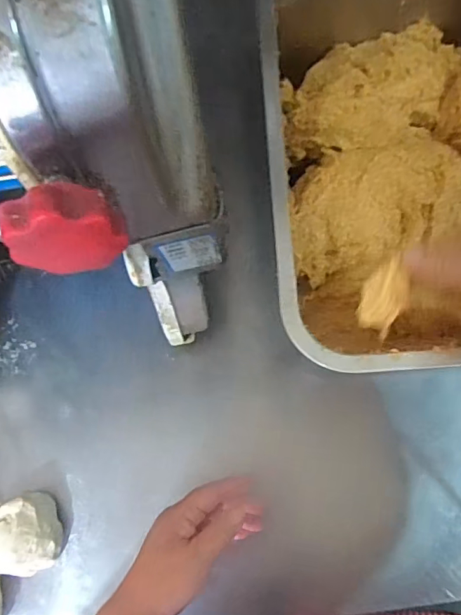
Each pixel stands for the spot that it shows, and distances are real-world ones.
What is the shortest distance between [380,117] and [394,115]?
0.038 feet

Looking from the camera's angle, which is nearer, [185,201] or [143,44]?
[143,44]

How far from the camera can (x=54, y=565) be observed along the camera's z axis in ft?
1.406

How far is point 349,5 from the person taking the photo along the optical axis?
1.629 ft

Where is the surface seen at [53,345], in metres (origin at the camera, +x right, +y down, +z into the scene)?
(-0.183, 0.046, 0.512)

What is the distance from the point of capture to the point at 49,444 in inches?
18.66

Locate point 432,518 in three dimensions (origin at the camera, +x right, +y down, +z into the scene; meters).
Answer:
(0.189, 0.200, 0.424)

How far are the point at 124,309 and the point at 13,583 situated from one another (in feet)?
0.935

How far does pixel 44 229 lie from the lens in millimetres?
182

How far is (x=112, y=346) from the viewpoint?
19.74 inches

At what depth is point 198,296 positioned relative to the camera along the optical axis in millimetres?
432

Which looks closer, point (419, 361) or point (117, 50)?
point (117, 50)

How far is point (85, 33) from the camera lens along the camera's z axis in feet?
0.568

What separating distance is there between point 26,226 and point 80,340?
1.126 ft

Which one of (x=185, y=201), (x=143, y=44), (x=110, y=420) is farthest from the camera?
(x=110, y=420)

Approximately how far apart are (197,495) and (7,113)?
29.7 cm

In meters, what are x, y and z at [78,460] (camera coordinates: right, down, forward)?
(-0.152, 0.158, 0.470)

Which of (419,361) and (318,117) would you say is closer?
(419,361)

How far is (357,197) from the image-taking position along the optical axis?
43.8 centimetres

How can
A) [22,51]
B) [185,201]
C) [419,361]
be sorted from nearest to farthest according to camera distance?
1. [22,51]
2. [185,201]
3. [419,361]

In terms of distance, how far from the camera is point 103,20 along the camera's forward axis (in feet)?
0.571

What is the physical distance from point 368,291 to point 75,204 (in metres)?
0.216

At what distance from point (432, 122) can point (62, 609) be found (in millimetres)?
562
